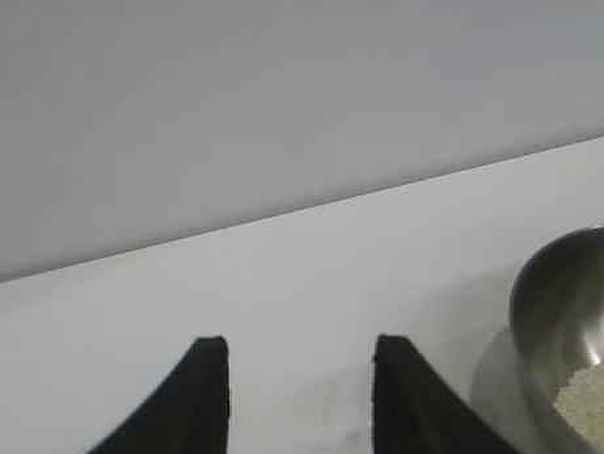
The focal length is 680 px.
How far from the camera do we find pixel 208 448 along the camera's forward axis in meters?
0.101

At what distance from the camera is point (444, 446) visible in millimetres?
84

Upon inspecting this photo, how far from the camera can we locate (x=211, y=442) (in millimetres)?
103

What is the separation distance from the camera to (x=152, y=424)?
0.089 meters

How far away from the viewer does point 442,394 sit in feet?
0.325
